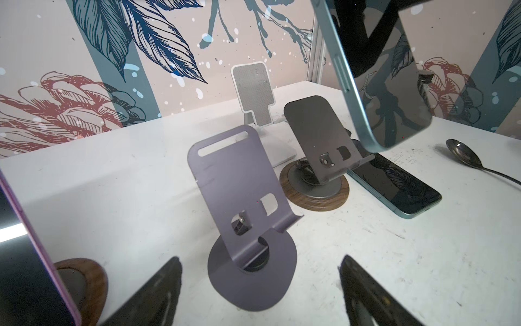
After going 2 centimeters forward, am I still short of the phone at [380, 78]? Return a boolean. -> true
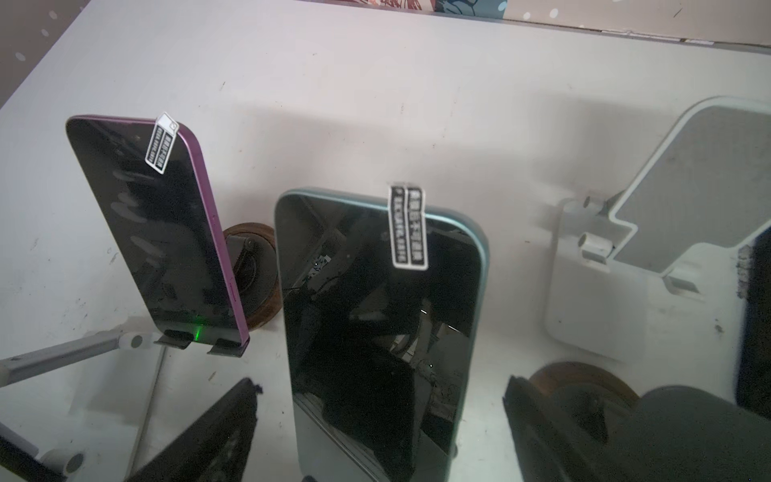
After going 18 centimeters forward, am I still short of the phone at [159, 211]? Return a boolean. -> false
